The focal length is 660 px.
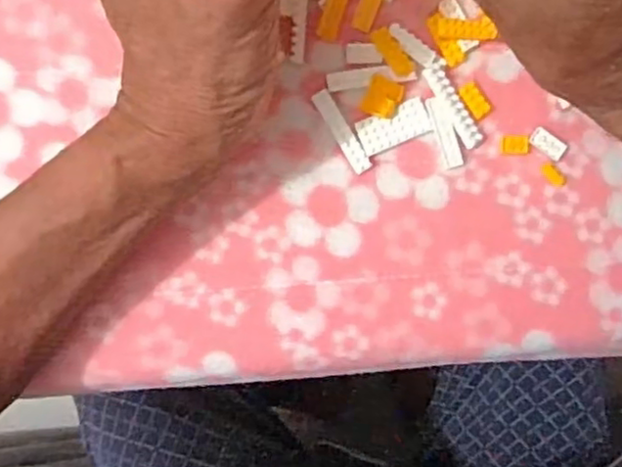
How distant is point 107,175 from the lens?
232 mm

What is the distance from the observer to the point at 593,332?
0.299 meters

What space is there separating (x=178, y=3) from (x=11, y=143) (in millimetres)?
142

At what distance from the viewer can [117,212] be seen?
0.242 metres

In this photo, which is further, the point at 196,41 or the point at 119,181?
the point at 119,181

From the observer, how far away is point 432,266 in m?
0.298

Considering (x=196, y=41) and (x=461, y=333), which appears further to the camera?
(x=461, y=333)

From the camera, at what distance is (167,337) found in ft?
0.982

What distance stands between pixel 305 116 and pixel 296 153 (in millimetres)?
17

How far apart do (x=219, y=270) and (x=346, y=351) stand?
6.8 cm

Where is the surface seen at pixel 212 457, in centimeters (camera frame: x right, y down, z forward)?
(-7.8, 17.9, 52.5)

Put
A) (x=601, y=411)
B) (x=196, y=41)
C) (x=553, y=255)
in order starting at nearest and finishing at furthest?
(x=196, y=41) → (x=553, y=255) → (x=601, y=411)

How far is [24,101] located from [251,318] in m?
0.140

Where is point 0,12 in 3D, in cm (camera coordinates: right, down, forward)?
(-13.7, -9.8, 30.9)

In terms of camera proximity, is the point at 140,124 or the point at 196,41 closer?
the point at 196,41

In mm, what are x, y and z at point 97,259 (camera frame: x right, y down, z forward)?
(-80, 10, 254)

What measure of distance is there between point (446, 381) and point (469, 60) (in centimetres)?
35.2

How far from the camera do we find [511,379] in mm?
530

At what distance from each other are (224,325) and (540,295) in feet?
0.473

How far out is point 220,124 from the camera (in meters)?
0.224

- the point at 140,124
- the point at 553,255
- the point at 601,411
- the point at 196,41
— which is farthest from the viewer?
the point at 601,411

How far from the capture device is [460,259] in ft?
0.979

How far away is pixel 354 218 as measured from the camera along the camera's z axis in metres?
0.300
